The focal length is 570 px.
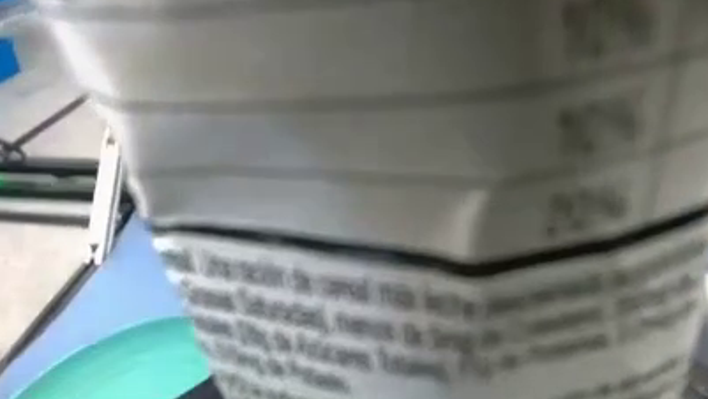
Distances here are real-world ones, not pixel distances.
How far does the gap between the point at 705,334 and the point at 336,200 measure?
28.0cm

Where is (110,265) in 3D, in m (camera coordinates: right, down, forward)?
(-0.251, 0.068, 0.598)

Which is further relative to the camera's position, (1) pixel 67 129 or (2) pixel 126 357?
(1) pixel 67 129

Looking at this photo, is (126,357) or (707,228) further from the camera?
(126,357)

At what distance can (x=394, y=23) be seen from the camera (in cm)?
3.6

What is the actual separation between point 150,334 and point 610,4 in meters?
0.47

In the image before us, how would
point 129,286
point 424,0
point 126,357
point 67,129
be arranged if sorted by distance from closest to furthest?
point 424,0 → point 126,357 → point 129,286 → point 67,129

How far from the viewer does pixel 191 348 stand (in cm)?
45.6

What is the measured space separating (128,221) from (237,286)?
66.3cm

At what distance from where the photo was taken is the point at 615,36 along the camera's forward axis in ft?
0.12

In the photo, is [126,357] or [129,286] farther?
[129,286]

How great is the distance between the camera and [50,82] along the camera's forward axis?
12.027 feet

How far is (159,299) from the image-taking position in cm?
54.9

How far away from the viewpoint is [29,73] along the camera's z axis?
12.485ft

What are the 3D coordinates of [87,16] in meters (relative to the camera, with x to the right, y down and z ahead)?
(-0.019, -0.013, 0.041)

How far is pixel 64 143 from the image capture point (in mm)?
2858

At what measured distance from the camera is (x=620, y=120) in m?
0.04

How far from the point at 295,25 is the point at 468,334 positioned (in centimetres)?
2.7

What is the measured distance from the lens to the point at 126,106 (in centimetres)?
4.4

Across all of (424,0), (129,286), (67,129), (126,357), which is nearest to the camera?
(424,0)

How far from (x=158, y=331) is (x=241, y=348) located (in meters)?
0.44

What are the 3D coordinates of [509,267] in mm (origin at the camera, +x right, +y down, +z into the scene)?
(12, 5, 43)
